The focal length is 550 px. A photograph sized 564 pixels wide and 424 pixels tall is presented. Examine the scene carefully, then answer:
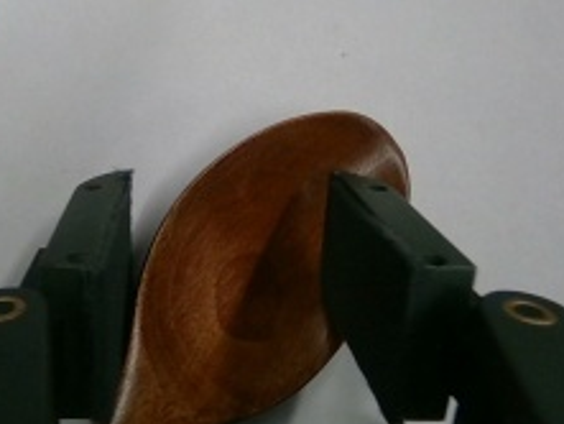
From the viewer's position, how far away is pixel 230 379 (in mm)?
89

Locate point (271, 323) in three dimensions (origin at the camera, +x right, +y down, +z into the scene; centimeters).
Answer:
(-0.2, 1.8, 9.4)

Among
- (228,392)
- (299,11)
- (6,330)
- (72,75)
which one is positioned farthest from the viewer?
(299,11)

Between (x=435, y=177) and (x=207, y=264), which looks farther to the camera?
(x=435, y=177)

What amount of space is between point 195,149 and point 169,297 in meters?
0.044

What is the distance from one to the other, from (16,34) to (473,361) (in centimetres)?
11.6

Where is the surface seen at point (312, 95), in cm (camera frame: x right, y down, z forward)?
(0.7, -2.8, 13.6)

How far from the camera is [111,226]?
7.8cm

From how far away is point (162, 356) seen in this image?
8.6 centimetres

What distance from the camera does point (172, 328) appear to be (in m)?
0.088

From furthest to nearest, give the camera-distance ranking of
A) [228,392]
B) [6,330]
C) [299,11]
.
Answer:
[299,11], [228,392], [6,330]

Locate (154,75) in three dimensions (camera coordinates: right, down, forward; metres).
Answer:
(-0.030, -0.033, 0.128)

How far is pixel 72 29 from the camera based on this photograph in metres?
0.127

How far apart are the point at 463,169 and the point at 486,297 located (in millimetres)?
71

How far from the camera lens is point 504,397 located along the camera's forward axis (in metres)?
0.063

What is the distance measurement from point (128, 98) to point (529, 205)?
96mm

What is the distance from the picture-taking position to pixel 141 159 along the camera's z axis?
119 millimetres

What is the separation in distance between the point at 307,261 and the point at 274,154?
2.0cm

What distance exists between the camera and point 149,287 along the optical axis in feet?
0.289

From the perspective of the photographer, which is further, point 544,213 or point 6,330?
point 544,213

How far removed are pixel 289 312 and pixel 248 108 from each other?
0.179ft

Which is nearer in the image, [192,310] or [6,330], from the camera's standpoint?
[6,330]

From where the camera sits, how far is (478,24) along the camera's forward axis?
0.517ft
